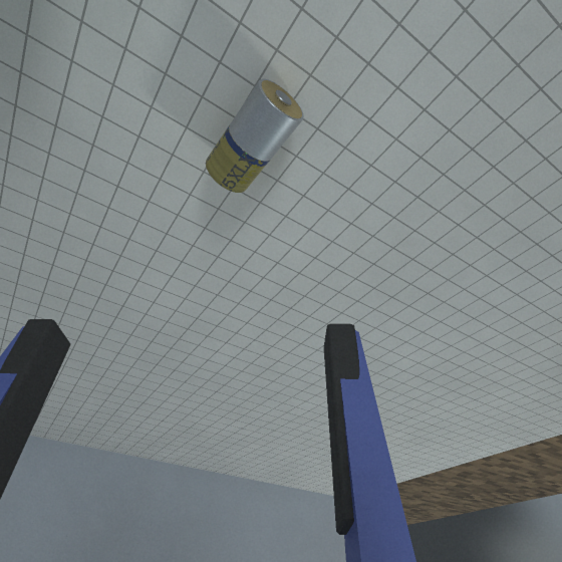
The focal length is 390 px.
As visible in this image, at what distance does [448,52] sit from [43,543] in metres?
0.649

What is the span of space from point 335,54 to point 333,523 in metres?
0.788

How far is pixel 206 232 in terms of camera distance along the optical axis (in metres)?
0.258

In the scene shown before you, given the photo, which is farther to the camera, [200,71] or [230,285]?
[230,285]

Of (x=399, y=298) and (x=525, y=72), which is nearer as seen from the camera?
(x=525, y=72)

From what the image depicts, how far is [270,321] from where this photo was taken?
1.088ft

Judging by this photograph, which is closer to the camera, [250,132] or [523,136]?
[250,132]

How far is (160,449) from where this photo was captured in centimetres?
57.5

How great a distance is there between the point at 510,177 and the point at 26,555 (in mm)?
640

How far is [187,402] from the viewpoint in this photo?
45.5cm

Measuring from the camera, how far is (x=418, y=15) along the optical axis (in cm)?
16.5

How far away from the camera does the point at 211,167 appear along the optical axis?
19.7cm

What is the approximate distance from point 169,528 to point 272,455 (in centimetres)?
18.3

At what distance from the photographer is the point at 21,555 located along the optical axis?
0.469 metres

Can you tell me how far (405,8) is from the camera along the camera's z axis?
16.3cm

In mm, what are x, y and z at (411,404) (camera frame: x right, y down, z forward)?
(152, 143, 450)

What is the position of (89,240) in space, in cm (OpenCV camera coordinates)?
(-13.0, -2.8, 26.4)
